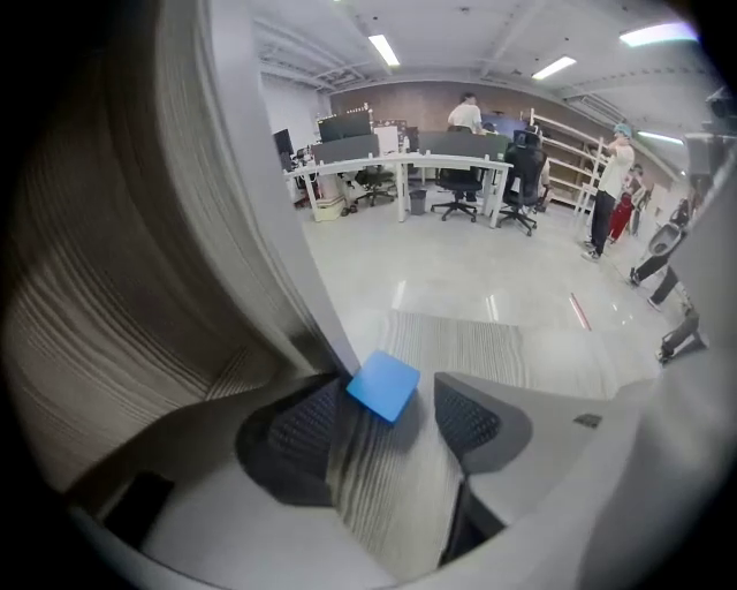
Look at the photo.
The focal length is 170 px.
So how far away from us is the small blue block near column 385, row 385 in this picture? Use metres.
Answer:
The depth of the small blue block near column 385, row 385 is 0.089 m.
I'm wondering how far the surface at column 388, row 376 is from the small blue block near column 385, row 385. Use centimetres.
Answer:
The estimated distance from the surface at column 388, row 376 to the small blue block near column 385, row 385 is 0.6 cm.
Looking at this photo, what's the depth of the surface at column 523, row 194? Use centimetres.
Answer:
Relative to the camera, the surface at column 523, row 194 sits at a depth of 132.5 cm.
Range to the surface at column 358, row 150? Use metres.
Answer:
The surface at column 358, row 150 sits 1.468 m from the camera.
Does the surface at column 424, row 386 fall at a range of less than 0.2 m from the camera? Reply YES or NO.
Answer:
YES
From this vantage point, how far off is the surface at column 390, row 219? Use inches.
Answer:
The estimated depth of the surface at column 390, row 219 from the camera is 67.0 in.
